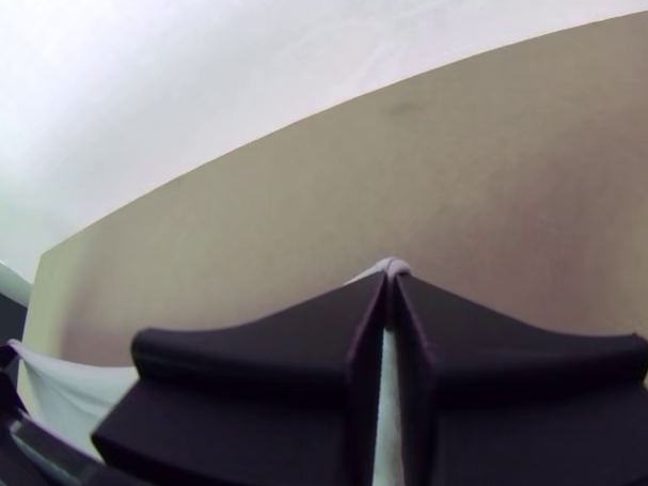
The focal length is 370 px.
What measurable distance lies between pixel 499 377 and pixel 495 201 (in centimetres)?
20.4

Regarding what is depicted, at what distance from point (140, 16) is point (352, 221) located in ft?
0.96

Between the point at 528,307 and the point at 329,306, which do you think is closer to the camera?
the point at 329,306

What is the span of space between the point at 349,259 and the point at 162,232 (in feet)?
0.83

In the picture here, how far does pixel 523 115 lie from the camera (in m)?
0.23

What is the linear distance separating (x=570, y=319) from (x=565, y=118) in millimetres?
145

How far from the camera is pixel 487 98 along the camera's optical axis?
0.25 m

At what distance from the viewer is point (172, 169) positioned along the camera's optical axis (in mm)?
466

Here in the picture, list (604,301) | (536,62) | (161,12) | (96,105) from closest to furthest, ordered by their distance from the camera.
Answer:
(604,301) < (536,62) < (161,12) < (96,105)

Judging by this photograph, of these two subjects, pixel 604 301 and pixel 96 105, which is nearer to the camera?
pixel 604 301

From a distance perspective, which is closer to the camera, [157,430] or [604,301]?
[157,430]

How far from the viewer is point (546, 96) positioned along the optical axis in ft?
0.73

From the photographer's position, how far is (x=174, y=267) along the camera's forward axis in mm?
361

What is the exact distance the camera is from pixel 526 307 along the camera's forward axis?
181mm

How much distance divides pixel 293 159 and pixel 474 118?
0.17 meters

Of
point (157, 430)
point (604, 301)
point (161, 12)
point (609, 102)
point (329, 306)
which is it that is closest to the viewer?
point (157, 430)

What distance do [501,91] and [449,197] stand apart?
0.340 ft

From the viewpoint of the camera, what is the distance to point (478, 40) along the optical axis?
11.42 inches

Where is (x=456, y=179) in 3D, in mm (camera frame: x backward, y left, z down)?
(-237, -90, -42)

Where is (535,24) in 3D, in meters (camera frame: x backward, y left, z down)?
(-0.265, -0.201, -0.211)

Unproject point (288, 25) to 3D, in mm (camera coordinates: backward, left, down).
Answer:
(-299, 40, -199)

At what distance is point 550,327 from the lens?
168 mm

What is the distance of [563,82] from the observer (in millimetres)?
218
